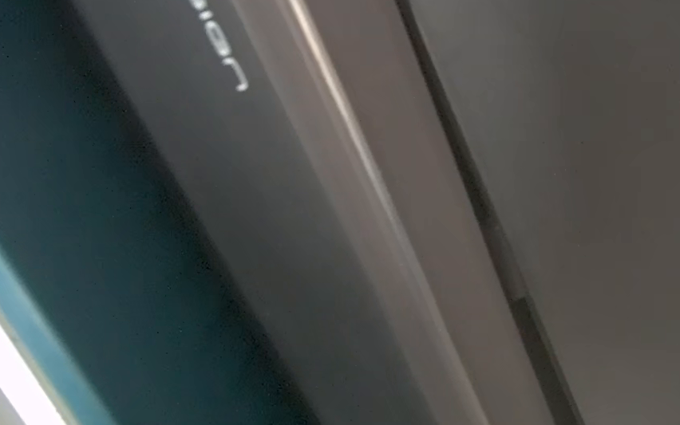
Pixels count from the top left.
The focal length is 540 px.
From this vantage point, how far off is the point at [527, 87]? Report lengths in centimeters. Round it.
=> 10
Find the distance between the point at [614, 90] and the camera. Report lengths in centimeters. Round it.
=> 10
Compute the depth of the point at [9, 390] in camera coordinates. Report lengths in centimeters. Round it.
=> 18
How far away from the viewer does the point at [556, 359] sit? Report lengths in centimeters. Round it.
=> 12
